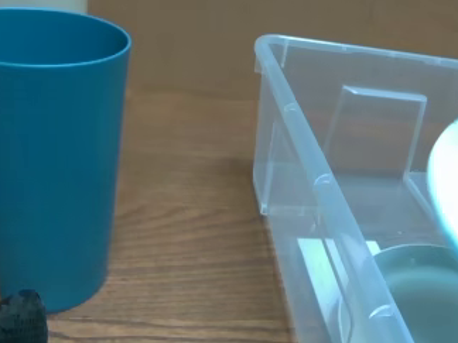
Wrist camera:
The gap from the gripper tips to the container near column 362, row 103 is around 38.3 cm.
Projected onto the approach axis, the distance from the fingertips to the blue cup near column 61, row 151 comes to 13.0 cm.
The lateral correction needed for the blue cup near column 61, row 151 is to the left.
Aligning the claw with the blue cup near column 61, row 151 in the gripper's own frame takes 10.4 cm left and 2.6 cm down.
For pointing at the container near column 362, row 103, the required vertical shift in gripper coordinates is down.
